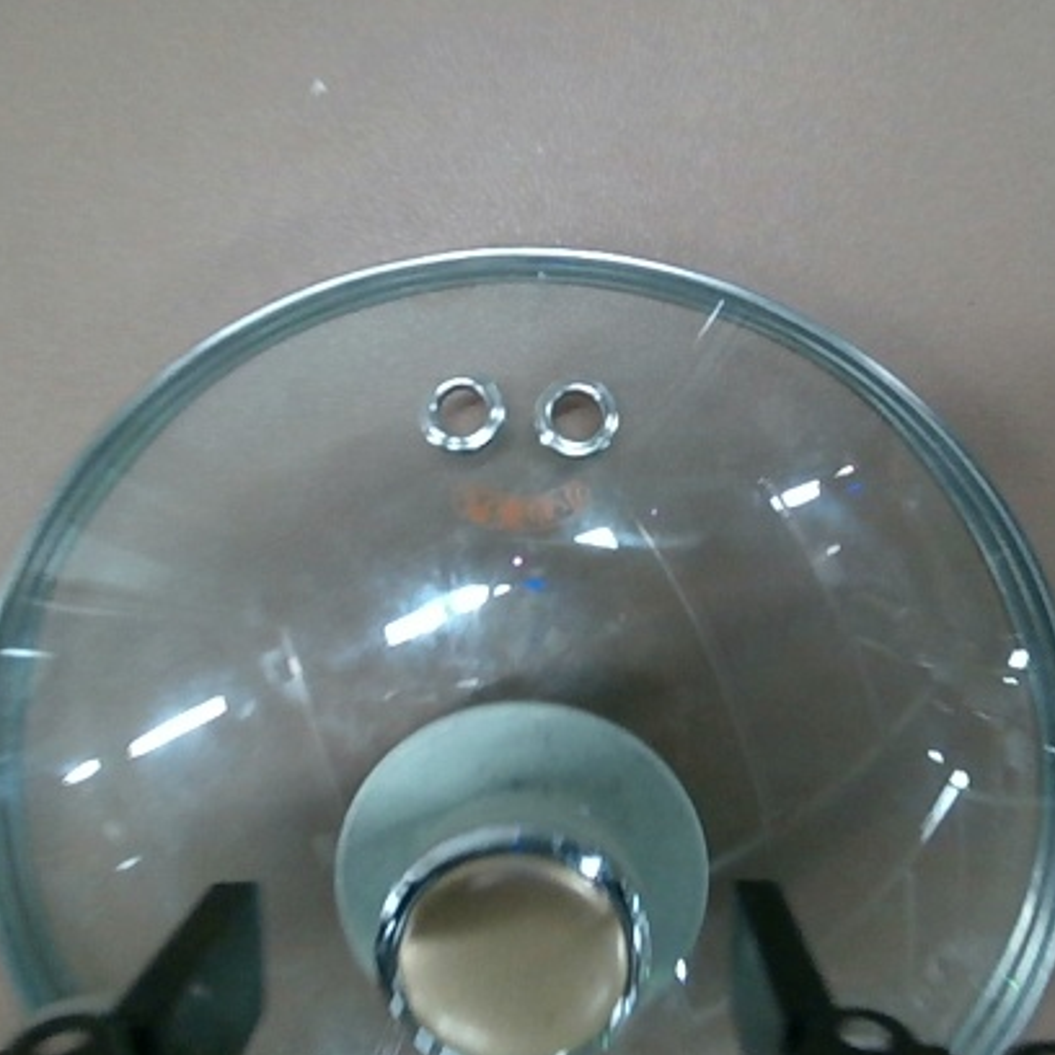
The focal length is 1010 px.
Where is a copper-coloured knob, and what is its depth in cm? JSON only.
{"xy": [508, 955], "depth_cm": 16.1}
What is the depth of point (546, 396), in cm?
20.8
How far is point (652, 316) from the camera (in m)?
0.205
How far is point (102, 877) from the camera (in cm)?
22.4
